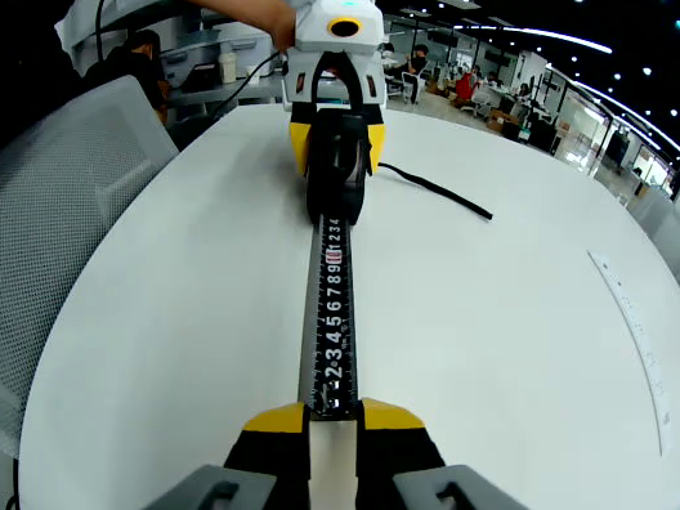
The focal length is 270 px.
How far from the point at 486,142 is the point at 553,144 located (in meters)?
4.948

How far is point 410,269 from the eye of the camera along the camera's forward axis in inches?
7.87

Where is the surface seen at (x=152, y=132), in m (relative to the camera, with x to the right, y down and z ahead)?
(-0.266, -0.183, 0.294)

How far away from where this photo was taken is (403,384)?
136mm

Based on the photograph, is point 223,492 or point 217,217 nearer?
point 223,492

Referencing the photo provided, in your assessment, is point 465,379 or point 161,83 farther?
point 161,83

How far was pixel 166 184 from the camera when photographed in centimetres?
26.8

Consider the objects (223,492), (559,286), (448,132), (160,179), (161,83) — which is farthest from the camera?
(161,83)

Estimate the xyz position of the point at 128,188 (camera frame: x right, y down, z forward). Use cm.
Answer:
(-26.3, -8.9, 25.7)

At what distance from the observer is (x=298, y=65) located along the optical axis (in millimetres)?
212

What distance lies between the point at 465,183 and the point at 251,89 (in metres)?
0.945

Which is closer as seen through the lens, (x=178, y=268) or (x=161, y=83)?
(x=178, y=268)

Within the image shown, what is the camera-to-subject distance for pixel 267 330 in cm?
15.4

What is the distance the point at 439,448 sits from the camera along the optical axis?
109 millimetres

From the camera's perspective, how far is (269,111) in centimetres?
48.5

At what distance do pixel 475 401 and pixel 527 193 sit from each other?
351 mm

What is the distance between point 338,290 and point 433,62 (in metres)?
5.984

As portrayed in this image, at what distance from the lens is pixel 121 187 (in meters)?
0.246

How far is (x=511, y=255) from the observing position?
227 mm

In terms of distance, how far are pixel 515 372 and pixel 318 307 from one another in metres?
0.139

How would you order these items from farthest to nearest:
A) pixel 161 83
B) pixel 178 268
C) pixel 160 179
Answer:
pixel 161 83
pixel 160 179
pixel 178 268

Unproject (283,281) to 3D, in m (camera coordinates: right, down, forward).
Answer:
(-0.038, 0.018, 0.182)

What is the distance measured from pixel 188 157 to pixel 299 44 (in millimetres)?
220
